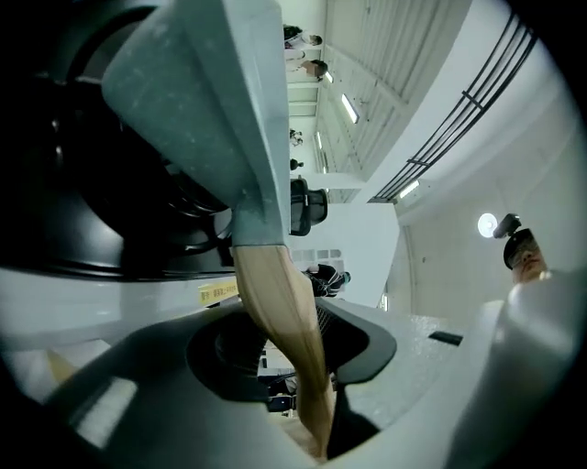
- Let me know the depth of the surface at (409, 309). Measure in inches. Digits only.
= 156.2
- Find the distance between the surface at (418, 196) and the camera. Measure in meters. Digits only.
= 3.398
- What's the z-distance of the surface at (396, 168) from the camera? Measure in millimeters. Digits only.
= 1928
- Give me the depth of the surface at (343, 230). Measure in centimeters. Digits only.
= 299.9
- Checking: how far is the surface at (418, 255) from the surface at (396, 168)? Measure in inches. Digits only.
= 156.0
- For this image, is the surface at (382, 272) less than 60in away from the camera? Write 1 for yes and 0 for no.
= 0
